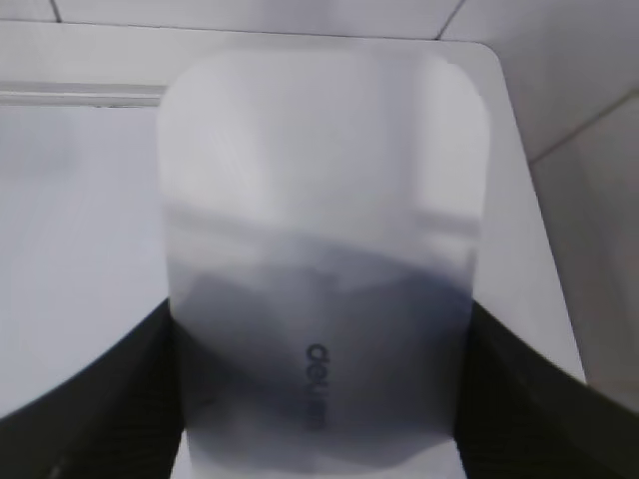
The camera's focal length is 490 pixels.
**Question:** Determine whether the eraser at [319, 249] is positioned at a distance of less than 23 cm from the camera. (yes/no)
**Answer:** Yes.

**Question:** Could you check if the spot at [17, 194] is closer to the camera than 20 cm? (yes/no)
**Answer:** No.

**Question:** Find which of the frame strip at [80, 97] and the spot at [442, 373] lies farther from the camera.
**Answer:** The frame strip at [80, 97].

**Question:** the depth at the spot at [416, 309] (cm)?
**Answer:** About 9.7 cm.

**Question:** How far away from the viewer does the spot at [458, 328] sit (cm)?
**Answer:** About 10.2 cm.

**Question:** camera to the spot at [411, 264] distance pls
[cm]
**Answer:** About 9.5 cm.

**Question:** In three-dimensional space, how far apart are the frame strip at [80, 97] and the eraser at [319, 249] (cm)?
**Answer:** About 43.5 cm.

